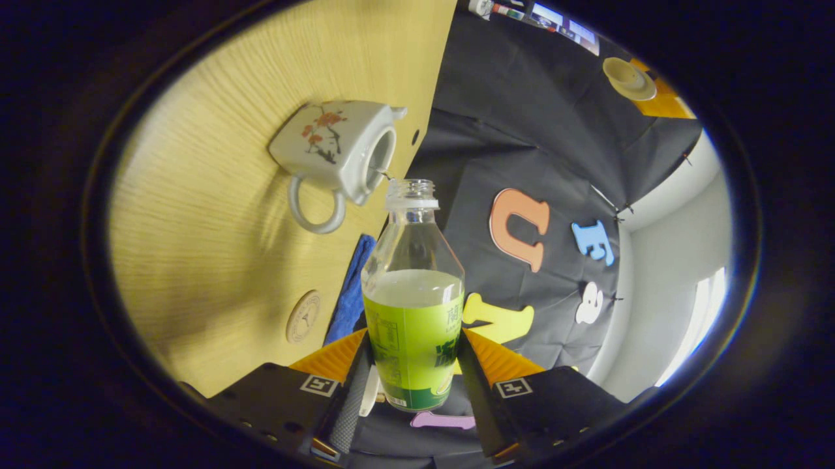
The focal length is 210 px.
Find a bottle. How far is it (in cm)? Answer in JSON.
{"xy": [413, 271], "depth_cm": 10.8}
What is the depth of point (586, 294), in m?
0.80
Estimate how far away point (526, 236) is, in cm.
78.7
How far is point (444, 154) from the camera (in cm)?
79.3
